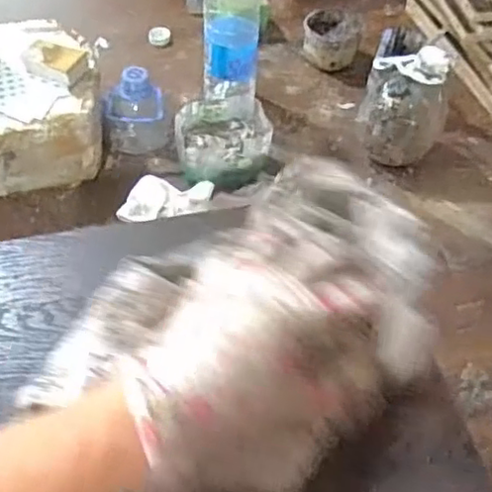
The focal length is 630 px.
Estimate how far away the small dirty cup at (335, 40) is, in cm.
85.6
